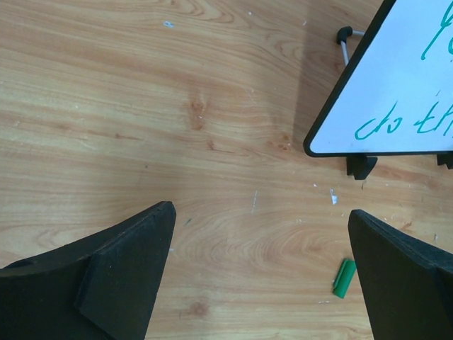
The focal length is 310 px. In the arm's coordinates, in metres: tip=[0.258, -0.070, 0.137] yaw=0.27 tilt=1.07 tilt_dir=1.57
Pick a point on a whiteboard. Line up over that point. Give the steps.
Whiteboard: at (449, 77)
Going straight down, the gripper lands at: (198, 211)
Offset right in the picture ~ 0.182 m
Offset up in the picture ~ 0.116 m
Picture right, in the arm's axes = (cos(yaw), sin(yaw)) = (cos(0.27), sin(0.27)) = (0.964, 0.267)
Picture up, in the arm's axes = (-sin(yaw), cos(yaw)) = (-0.267, 0.964)
Move = offset right * picture right + offset up * picture up = 0.182 * (0.964, 0.267) + 0.116 * (-0.267, 0.964) = (0.144, 0.160) m
Target = tip + move = (0.258, -0.070) + (0.144, 0.160) = (0.402, 0.090) m
Length of the move = sqrt(0.144**2 + 0.160**2) = 0.215 m
Lined up before the move (within 0.02 m)? 0.215 >= 0.02, so no
